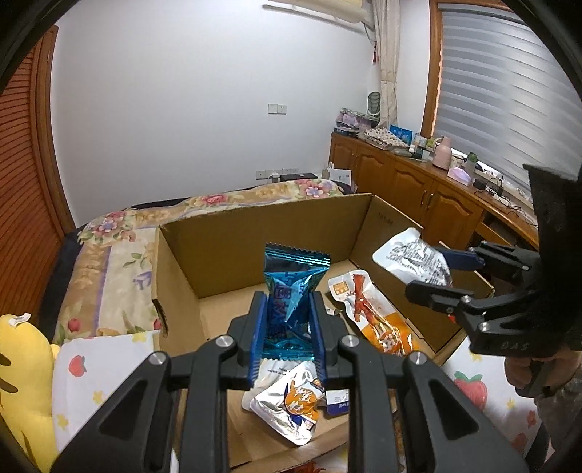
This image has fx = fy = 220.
For the orange chicken-feet packet at (371, 313) versus point (299, 67), the deeper object is point (299, 67).
For the floral quilt at (120, 247) versus the silver-orange packet at (291, 404), the deeper object is the floral quilt.
For point (253, 369) versus the shiny blue snack packet at (293, 287), the deeper object is the shiny blue snack packet at (293, 287).
For point (455, 101) versus the open cardboard box at (226, 251), the deeper object is point (455, 101).
For point (432, 257) versus point (287, 96), the deeper object is point (287, 96).
For point (272, 234) versus point (324, 261), the deeper object is point (272, 234).
A straight line from the orange chicken-feet packet at (371, 313) to the silver-orange packet at (291, 404) would be 6.3 in long.
